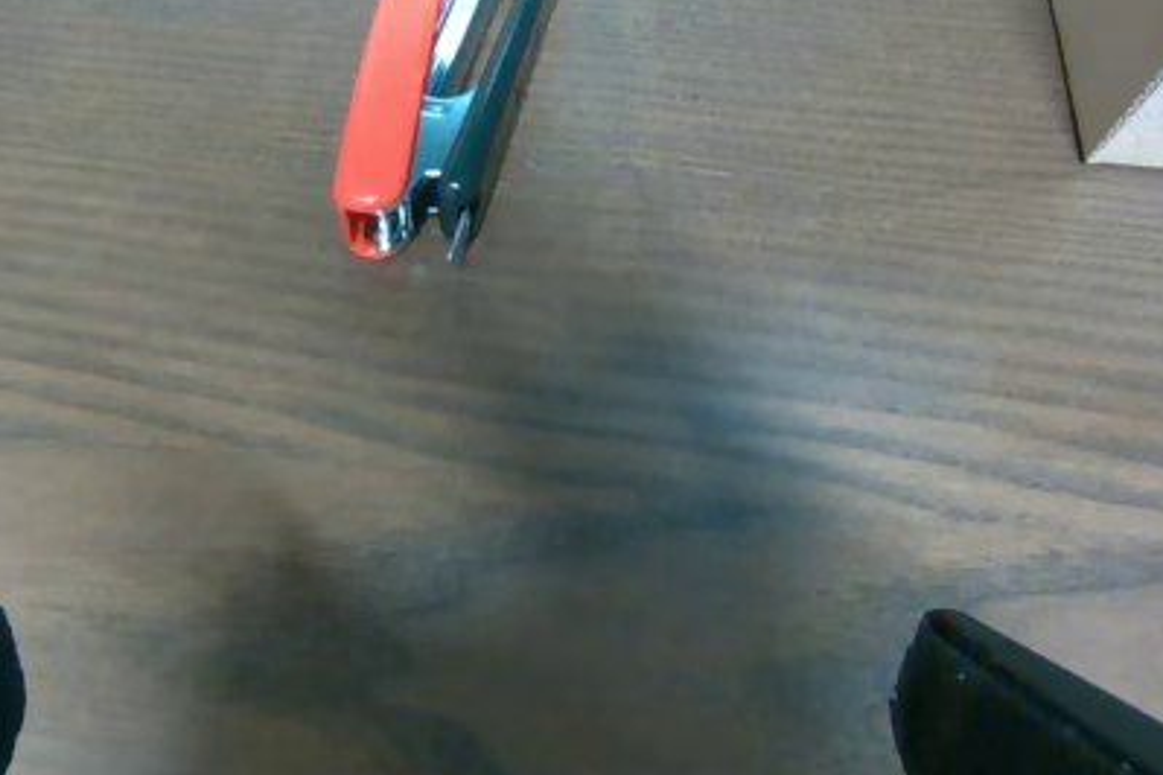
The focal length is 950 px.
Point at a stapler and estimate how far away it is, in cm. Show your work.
Pixel: (432, 117)
Edges: (365, 54), (518, 103)
Size in the image = √((518 - 365)² + (103 - 54)²) = 161 px
Real size ≈ 3.7 cm
Depth = focal length × real size / size in the image = 950 × 3.7 / 161 = 21.8 cm
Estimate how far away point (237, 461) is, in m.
0.19
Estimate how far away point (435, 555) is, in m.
0.18
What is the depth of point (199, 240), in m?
0.21
